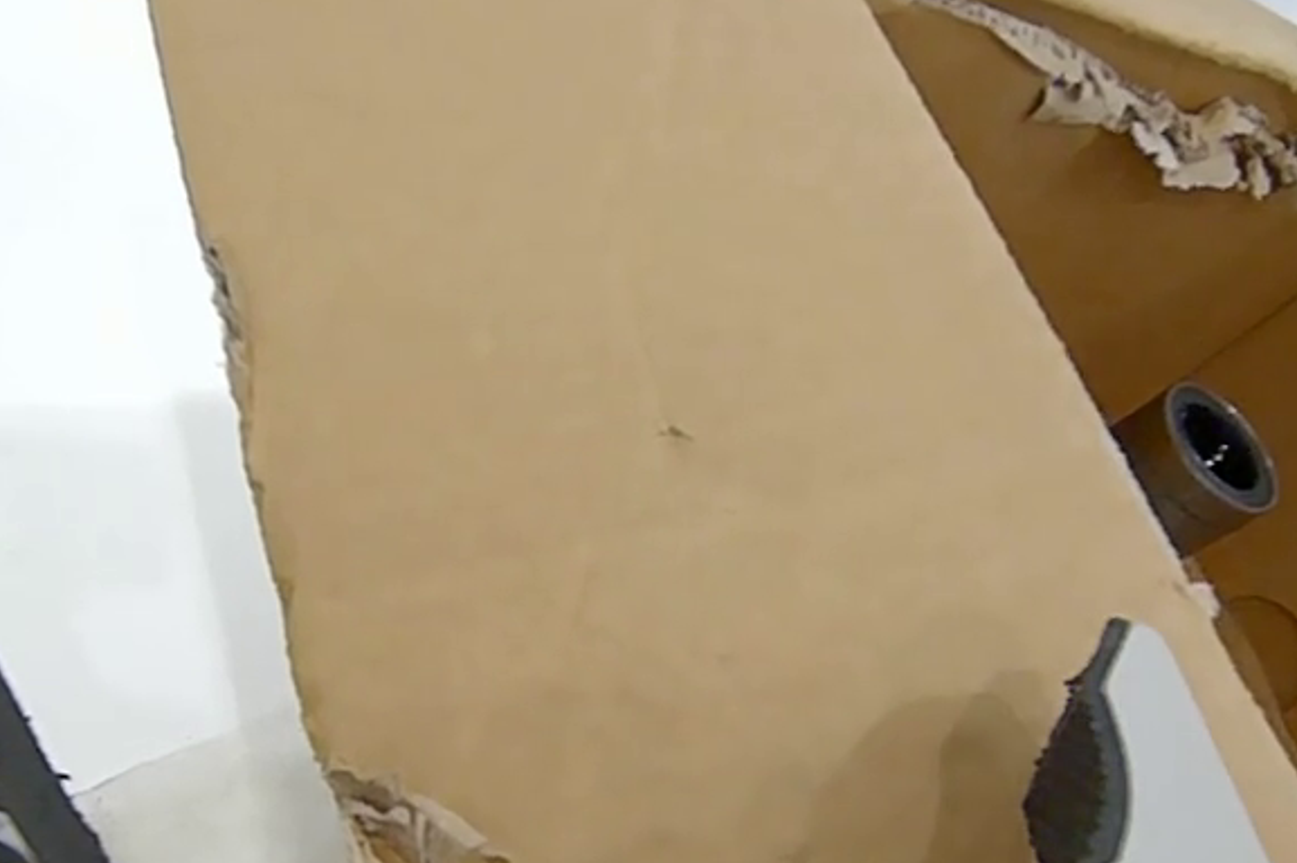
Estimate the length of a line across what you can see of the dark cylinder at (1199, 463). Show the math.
Physical span ≈ 4.7 cm
Edges: (1159, 396), (1237, 527)
Span in the image = √((1237 − 1159)² + (527 − 396)²) = 152 px
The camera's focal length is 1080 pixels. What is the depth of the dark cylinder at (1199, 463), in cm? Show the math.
Distance = focal length × physical span / span in the image = 1080 × 4.7 / 152 = 33.4 cm
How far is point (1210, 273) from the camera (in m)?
0.347
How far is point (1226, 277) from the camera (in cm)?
35.4
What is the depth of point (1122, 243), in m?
0.316
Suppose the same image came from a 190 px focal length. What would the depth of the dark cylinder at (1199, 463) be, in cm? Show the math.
Distance = focal length × physical span / span in the image = 190 × 4.7 / 152 = 5.9 cm
